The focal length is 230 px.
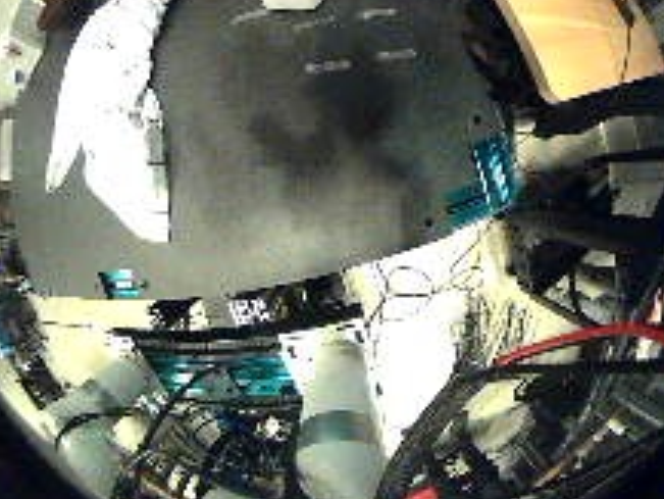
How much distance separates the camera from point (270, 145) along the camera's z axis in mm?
217

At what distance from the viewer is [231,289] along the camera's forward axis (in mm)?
264

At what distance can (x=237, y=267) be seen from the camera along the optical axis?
25.6 centimetres

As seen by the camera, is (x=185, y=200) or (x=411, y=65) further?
(x=185, y=200)

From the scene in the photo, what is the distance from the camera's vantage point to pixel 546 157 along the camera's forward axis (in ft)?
3.142

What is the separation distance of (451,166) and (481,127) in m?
0.065

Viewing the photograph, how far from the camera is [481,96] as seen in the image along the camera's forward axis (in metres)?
0.191

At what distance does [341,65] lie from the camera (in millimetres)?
189

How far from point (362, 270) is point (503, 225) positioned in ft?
2.712

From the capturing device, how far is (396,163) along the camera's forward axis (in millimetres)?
218

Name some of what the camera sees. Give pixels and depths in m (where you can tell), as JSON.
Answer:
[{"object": "black table", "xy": [332, 148], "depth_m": 0.216}, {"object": "white cloth", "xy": [108, 108]}, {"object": "curved wooden desk", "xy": [561, 16]}]

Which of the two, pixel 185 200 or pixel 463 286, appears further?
pixel 463 286

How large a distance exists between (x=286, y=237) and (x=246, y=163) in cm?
8.8

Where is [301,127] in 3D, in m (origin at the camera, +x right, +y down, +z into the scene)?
(-0.034, -0.122, 0.211)

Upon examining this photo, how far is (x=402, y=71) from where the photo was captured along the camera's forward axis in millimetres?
188

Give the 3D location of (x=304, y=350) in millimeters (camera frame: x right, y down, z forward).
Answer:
(-44, 162, 371)

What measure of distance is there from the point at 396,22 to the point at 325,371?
472 millimetres

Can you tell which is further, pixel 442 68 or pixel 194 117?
pixel 194 117
